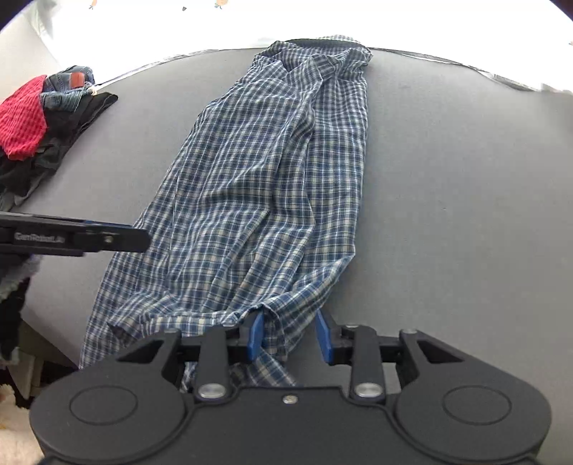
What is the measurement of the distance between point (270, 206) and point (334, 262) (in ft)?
0.274

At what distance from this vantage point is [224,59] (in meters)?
0.498

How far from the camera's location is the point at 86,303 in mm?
242

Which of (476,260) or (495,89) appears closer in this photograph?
(476,260)

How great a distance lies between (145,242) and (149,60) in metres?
0.776

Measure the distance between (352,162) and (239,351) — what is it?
23.9 cm

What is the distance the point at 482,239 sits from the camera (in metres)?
0.232

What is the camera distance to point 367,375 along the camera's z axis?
6.4 centimetres

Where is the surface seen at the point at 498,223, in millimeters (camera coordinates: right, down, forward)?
(236, -29, 238)

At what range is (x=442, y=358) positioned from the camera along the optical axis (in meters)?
0.070

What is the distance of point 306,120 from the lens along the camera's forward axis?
27.2cm

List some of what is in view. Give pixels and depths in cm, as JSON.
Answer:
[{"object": "table", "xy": [448, 186], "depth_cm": 26.6}, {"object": "shirt", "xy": [265, 179], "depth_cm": 24.7}]

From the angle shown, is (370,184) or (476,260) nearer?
(476,260)

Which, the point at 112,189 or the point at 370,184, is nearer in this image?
the point at 370,184

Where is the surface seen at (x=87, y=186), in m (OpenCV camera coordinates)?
(-0.353, -0.107, 0.346)

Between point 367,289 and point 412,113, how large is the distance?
0.289 meters

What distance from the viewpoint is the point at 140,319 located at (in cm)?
18.9

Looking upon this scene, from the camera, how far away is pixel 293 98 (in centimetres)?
28.8
